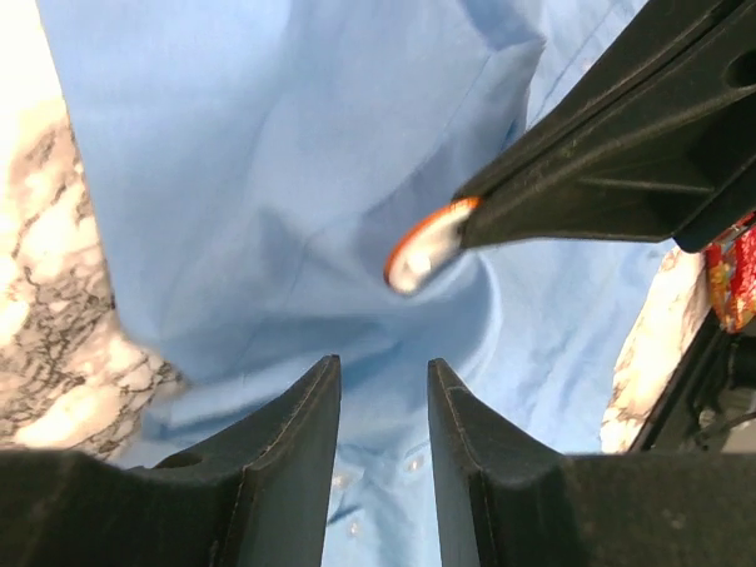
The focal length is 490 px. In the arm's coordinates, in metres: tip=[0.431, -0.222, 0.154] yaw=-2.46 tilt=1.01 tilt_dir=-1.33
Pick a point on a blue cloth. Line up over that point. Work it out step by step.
Blue cloth: pixel (265, 143)
Spot straight below the gripper: (258, 342)
Offset right in the picture ≈ 0.003 m
Offset up in the picture ≈ 0.102 m
Picture right, in the arm's axes = (cos(yaw), sin(yaw)) = (cos(-2.46), sin(-2.46)) = (-0.777, -0.630)
Picture up, in the arm's axes = (-sin(yaw), cos(yaw)) = (0.630, -0.777)
Move = offset right · picture right + offset up · picture up = 0.003 · (-0.777, -0.630) + 0.102 · (0.630, -0.777) = (0.062, -0.081) m
Goal = tip + move = (0.431, -0.222) + (0.062, -0.081) = (0.493, -0.303) m
Distance to move = √(0.062² + (-0.081)²) = 0.102 m
Lined up already (within 0.02 m)? 0.102 ≥ 0.02, so no
